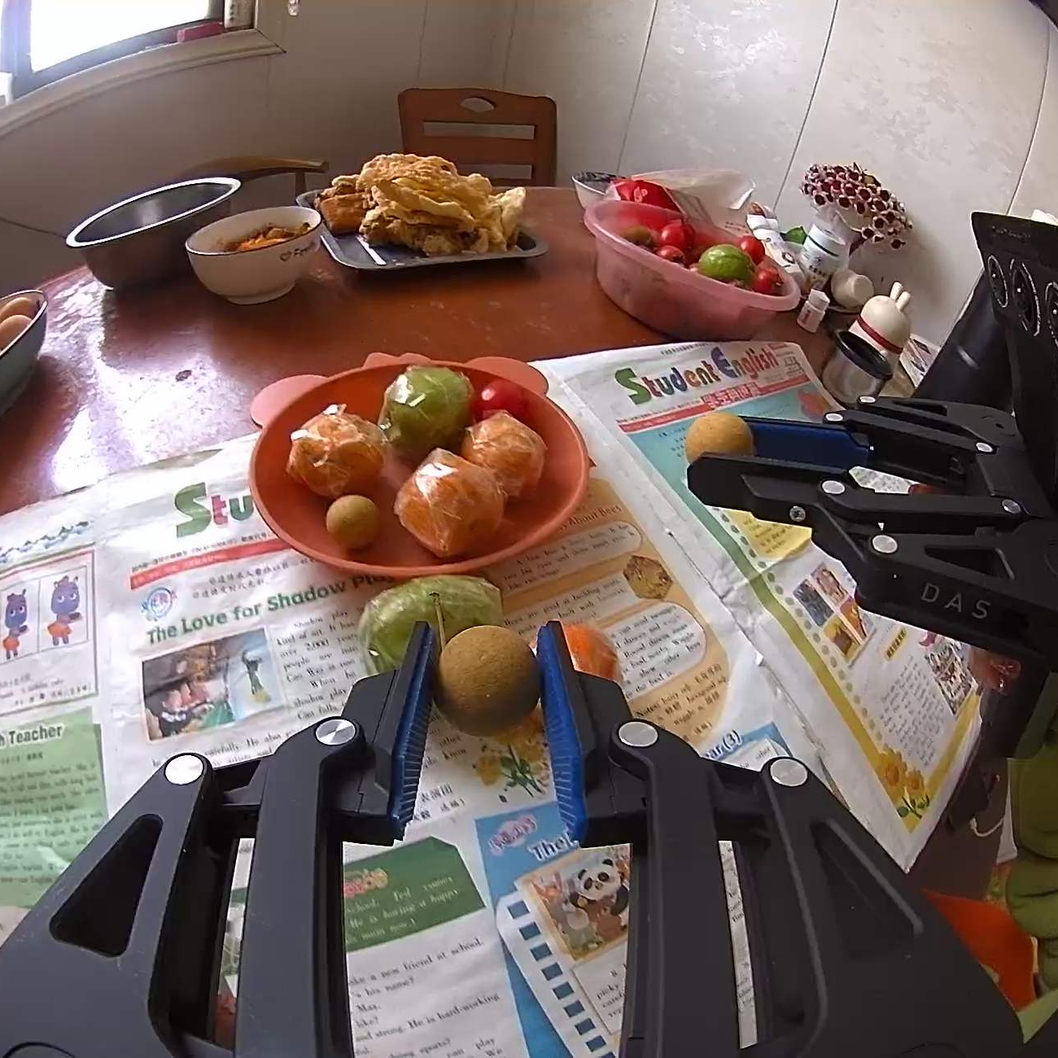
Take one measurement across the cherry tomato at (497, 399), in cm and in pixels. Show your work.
Actual size ≈ 2.9 cm
Opposite edges: (475, 398), (530, 402)
Size in the image = √((530 - 475)² + (402 - 398)²) = 55 px
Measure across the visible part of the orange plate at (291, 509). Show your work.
Actual size ≈ 15.5 cm
Opposite edges: (251, 461), (587, 472)
Size in the image = √((587 - 251)² + (472 - 461)²) = 336 px
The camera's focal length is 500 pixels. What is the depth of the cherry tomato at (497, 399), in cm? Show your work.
Distance = focal length × actual size / size in the image = 500 × 2.9 / 55 = 26.4 cm
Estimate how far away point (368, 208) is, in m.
0.445
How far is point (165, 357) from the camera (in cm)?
29.5
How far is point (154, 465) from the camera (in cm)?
22.3
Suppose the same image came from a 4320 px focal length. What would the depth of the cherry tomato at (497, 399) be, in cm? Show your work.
Distance = focal length × actual size / size in the image = 4320 × 2.9 / 55 = 227.8 cm
